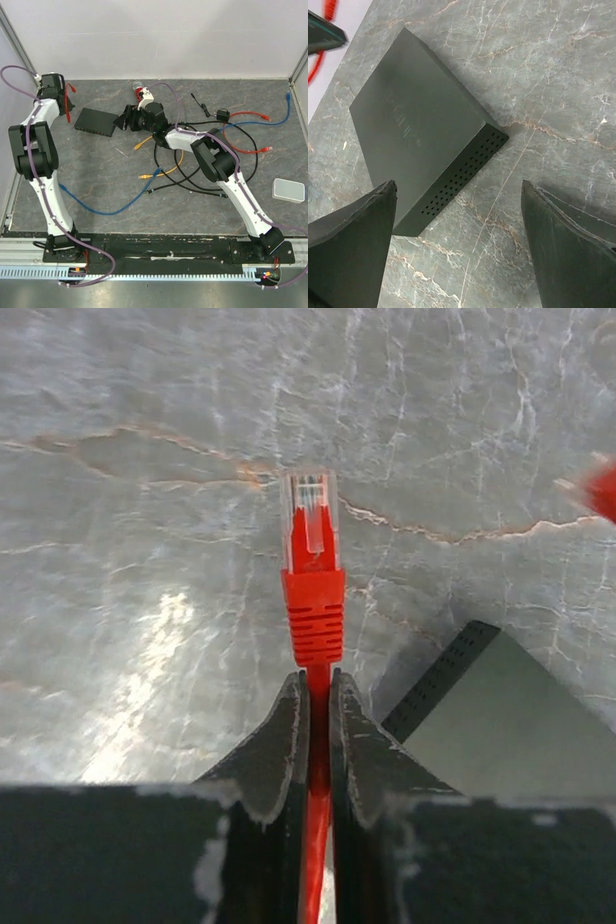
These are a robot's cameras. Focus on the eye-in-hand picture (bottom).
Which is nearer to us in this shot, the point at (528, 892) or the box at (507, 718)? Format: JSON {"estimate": "point at (528, 892)"}
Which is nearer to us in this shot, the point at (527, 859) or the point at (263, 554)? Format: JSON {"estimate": "point at (527, 859)"}
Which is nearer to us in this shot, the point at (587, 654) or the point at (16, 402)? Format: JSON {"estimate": "point at (16, 402)"}
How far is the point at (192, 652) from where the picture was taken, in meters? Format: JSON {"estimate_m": 0.196}
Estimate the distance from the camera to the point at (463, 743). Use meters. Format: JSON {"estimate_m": 0.183}
